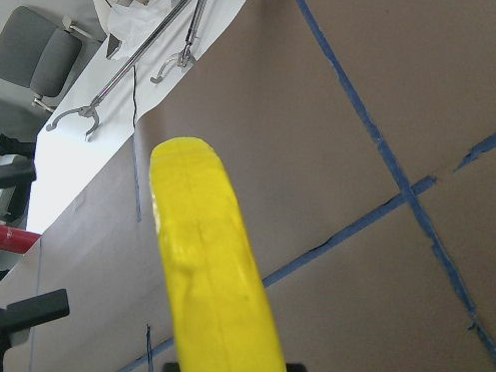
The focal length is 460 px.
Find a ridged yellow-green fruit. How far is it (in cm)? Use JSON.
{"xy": [226, 342], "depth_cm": 10.9}
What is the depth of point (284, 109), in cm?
55.4
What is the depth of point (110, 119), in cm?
123.4
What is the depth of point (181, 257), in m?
0.121
